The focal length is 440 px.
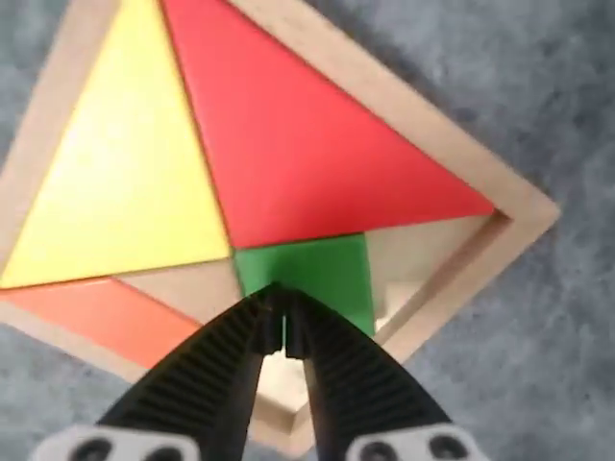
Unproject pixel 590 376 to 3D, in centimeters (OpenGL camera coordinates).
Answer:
(9.8, -5.1, -14.8)

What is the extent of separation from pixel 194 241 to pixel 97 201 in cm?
2.7

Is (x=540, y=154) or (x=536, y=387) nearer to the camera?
(x=540, y=154)

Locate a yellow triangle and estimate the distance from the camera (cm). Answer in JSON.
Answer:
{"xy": [125, 172], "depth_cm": 11.2}

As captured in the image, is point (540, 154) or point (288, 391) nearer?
point (540, 154)

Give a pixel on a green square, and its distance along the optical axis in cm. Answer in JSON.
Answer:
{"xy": [316, 275], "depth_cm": 12.4}

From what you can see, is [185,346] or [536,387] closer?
[185,346]

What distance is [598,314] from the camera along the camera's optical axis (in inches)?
5.44

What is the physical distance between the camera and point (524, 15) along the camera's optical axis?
4.13 inches

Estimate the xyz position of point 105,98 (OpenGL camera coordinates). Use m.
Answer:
(-0.047, 0.030, -0.104)

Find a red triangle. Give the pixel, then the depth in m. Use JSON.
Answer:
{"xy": [298, 144], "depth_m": 0.108}

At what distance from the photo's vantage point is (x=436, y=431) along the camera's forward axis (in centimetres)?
7.6

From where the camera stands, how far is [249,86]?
102 millimetres

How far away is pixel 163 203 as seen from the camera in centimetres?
11.6

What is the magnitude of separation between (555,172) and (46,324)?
15.5 cm

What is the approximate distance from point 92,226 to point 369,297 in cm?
8.0

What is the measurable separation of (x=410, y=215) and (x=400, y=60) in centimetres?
3.9

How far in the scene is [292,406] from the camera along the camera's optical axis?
6.12 inches

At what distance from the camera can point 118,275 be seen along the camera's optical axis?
0.412ft

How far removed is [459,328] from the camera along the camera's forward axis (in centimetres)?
14.3
